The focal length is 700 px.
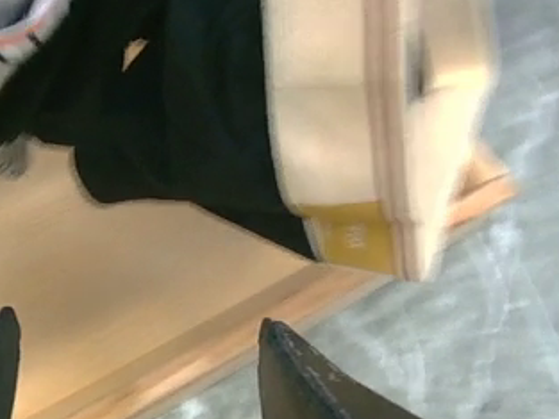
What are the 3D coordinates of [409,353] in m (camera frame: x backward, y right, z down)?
(-0.473, 0.084, 0.095)

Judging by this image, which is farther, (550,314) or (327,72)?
(550,314)

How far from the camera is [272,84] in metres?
0.169

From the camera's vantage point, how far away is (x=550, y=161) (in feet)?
1.902

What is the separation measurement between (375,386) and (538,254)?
0.166m

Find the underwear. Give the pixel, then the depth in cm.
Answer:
(186,32), 16.8 cm

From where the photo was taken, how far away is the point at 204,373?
0.385 metres

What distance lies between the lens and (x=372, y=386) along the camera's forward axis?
17.98 inches

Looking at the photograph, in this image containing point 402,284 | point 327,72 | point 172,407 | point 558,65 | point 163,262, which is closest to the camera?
point 327,72

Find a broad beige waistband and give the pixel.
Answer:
(365,16)

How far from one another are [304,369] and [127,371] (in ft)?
1.080

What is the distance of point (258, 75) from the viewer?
0.557ft

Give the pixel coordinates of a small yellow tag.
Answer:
[356, 238]

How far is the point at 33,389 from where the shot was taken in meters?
0.398

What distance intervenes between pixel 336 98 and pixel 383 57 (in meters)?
0.015

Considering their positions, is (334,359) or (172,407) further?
(334,359)

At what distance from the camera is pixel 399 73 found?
16.0cm

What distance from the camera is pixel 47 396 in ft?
1.308

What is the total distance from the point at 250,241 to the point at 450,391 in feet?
0.531

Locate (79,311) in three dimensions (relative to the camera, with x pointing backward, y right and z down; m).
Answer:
(-0.428, -0.126, 0.064)
